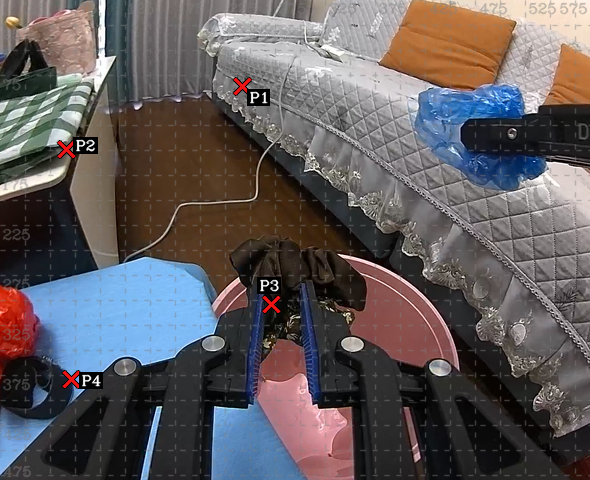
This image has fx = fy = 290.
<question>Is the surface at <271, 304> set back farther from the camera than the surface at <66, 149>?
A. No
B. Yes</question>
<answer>A</answer>
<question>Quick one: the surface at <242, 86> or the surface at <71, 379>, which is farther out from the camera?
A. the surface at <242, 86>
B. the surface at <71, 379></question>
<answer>A</answer>
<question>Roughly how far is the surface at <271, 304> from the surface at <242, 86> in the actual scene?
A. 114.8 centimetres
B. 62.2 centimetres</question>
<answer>A</answer>
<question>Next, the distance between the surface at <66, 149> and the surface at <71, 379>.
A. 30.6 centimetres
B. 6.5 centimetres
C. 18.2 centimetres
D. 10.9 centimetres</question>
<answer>C</answer>
